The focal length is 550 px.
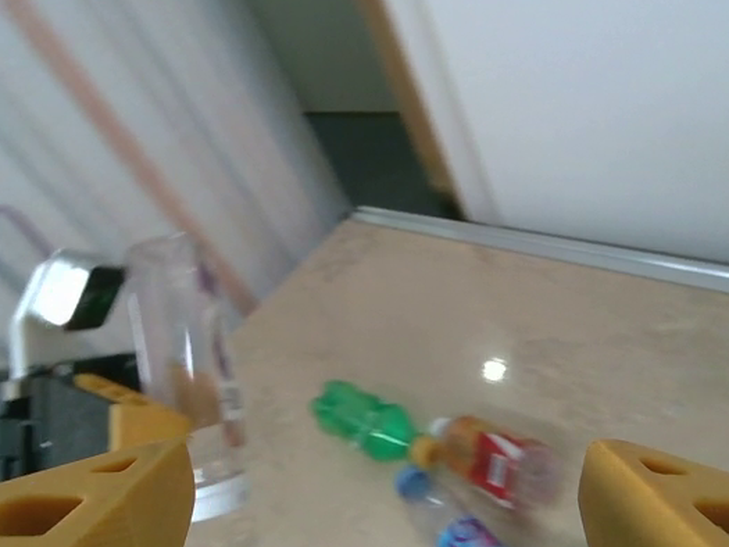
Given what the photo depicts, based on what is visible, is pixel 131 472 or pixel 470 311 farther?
pixel 470 311

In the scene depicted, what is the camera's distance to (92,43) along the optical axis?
734mm

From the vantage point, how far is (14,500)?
73 mm

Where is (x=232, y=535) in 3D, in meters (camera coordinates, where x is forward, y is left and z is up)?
(0.602, 0.144, -0.286)

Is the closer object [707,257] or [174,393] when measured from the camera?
[174,393]

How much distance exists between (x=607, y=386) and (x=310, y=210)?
25.10 inches

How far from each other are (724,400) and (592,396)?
4.50 inches

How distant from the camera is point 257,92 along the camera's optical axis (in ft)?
2.95

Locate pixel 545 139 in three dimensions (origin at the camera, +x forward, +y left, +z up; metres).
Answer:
(0.716, -0.240, 0.178)

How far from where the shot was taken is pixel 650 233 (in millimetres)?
705

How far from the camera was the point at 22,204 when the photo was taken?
72.1cm

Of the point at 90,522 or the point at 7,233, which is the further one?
the point at 7,233

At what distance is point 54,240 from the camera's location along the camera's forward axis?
0.75 meters

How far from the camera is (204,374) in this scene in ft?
1.04

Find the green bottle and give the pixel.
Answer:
(365,424)

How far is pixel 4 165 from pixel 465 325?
61.7 centimetres

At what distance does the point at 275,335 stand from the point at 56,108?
0.43 m

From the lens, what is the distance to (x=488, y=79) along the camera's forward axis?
711mm

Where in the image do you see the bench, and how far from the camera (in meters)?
(495, 369), 0.618 meters
